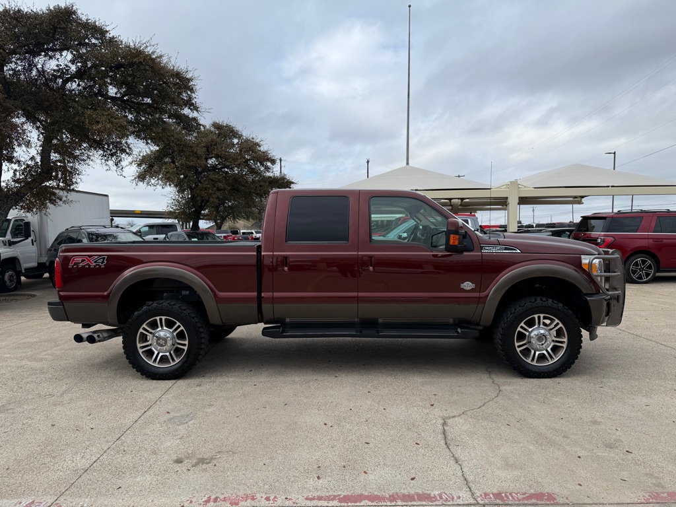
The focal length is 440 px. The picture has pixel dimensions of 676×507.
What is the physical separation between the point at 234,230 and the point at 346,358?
32511 mm

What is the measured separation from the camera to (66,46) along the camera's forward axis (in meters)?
10.9

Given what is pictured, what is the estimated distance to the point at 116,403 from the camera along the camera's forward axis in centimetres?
401

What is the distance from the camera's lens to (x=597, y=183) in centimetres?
2050

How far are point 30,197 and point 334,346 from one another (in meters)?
9.30

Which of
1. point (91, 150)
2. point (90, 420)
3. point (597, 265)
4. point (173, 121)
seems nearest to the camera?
point (90, 420)

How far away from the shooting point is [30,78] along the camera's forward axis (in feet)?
35.6

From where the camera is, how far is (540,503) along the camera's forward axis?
8.32ft

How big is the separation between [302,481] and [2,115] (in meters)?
10.5

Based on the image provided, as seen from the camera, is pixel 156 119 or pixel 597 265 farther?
pixel 156 119

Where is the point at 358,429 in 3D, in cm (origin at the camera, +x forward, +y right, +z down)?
(342, 16, 138)

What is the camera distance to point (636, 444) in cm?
316

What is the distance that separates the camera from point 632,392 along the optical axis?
4105mm

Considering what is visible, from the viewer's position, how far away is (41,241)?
13.1 meters

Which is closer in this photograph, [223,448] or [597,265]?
[223,448]

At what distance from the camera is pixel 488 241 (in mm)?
4414

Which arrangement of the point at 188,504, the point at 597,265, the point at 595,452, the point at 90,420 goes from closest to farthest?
the point at 188,504 → the point at 595,452 → the point at 90,420 → the point at 597,265

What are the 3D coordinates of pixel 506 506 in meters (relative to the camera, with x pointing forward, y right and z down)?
(2.51, 0.97, 1.46)

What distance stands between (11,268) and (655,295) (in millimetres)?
15446

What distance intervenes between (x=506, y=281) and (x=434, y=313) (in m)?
0.77

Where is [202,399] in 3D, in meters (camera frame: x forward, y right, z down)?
(4.04, -1.25, 1.35)

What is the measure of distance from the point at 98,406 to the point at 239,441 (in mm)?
1577

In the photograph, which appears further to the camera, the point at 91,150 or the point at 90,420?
the point at 91,150
